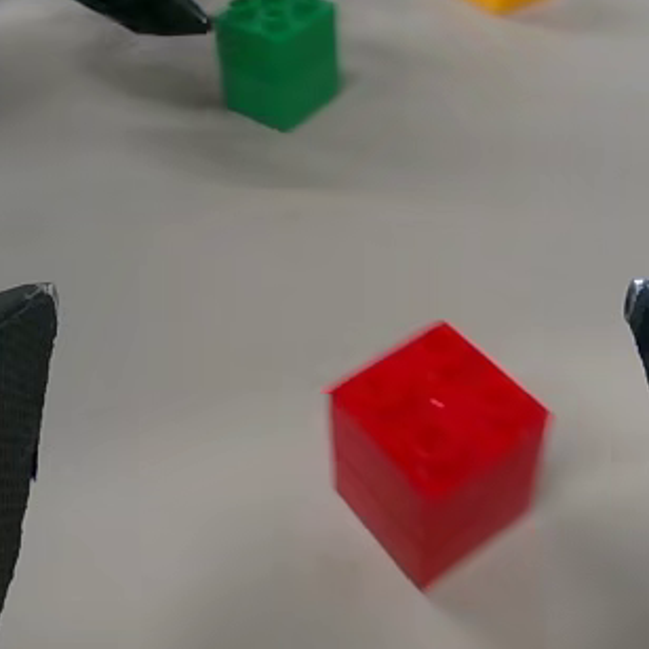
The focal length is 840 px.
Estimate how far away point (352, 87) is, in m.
0.301
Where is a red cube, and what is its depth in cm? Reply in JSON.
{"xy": [435, 430], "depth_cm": 15.0}
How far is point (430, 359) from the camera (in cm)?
16.2
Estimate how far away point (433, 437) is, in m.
0.149
